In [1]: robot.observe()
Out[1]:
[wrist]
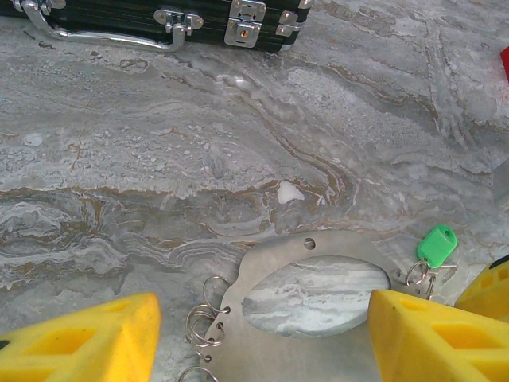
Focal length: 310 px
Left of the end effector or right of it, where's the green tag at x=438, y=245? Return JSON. {"result": "right"}
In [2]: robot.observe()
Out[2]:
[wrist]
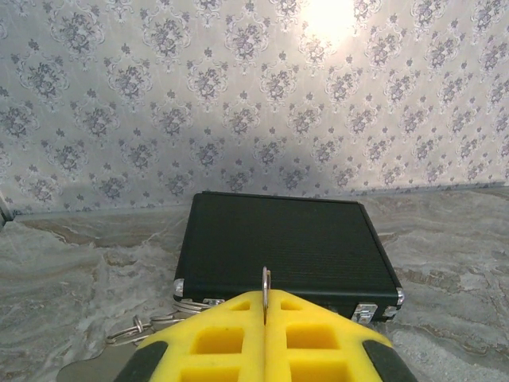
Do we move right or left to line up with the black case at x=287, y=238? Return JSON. {"result": "right"}
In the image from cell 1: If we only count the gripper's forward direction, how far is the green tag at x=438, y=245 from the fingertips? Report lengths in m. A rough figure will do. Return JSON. {"result_m": 0.14}
